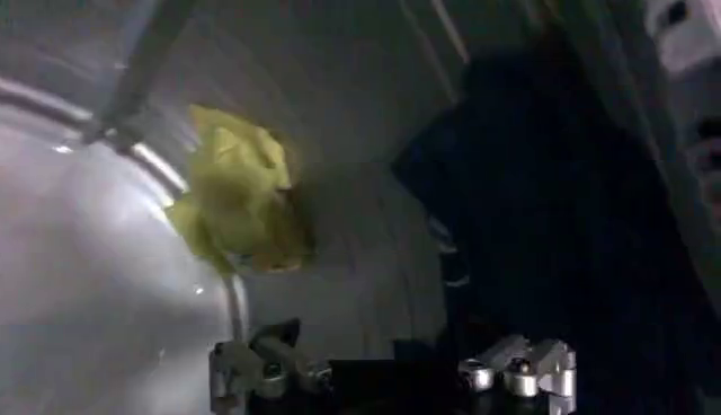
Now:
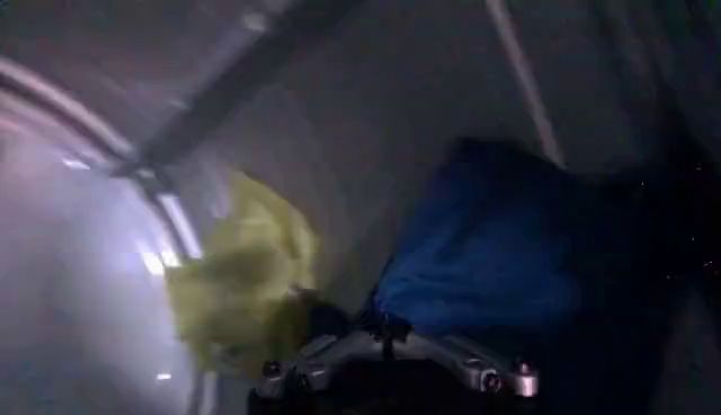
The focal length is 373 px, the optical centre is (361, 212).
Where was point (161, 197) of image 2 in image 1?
[133, 149]
